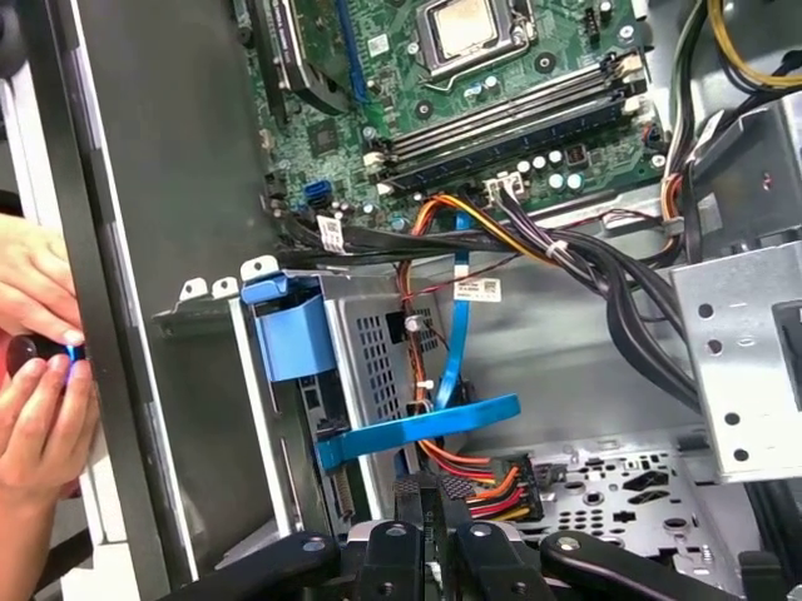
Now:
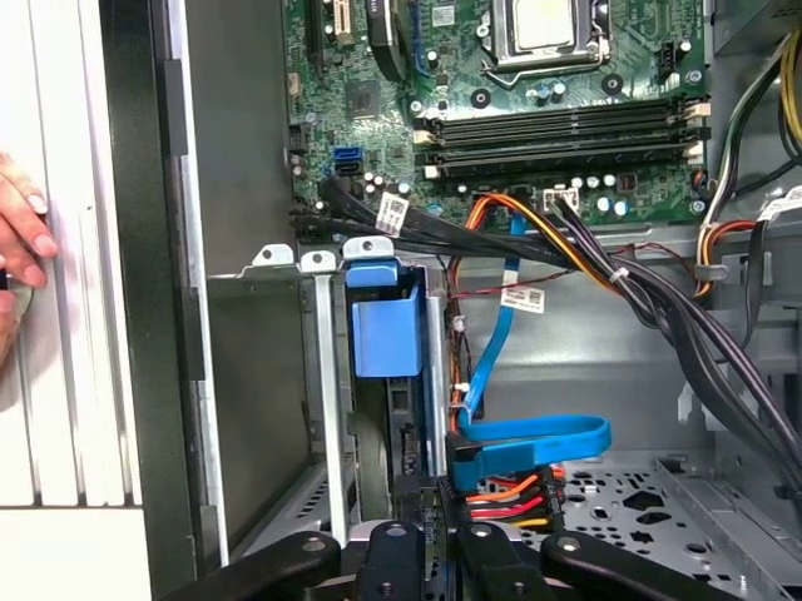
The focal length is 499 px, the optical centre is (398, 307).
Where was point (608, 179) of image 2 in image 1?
[554, 156]
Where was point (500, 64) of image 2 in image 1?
[433, 74]
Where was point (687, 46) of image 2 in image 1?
[607, 6]
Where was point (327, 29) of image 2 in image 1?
[281, 85]
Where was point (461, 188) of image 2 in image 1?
[417, 196]
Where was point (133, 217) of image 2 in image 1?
[82, 278]
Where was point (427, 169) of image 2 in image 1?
[378, 186]
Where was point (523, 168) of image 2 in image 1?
[468, 165]
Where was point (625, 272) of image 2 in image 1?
[562, 244]
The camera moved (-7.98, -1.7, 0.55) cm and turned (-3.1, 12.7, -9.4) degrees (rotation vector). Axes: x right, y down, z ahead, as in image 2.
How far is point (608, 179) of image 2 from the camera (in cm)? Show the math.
Same point in image 1: (554, 156)
Lens distortion: small
Without the rotation = (554, 156) rotated by (3.1, -12.7, 9.4) degrees = (464, 152)
Parallax in x = 464 - 608 = -144 px
Pixels from centre = 464 - 398 = 66 px
Depth = (focal length · move right - pixels from centre · move ahead) / parallax = (499 · (-7.98) - 66 · 0.55) / (-144) = (-3982.02 - 36.3) / (-144) = -4018.32 / (-144) = 27.9 cm
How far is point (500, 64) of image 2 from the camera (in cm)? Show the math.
Same point in image 1: (433, 74)
Lens distortion: small
Without the rotation = (433, 74) rotated by (3.1, -12.7, 9.4) degrees = (363, 40)
Parallax in x = 363 - 500 = -137 px
Pixels from centre = 363 - 398 = -35 px
Depth = (focal length · move right - pixels from centre · move ahead) / parallax = (499 · (-7.98) - (-35) · 0.55) / (-137) = (-3982.02 - (-19.25)) / (-137) = -3962.77 / (-137) = 28.9 cm
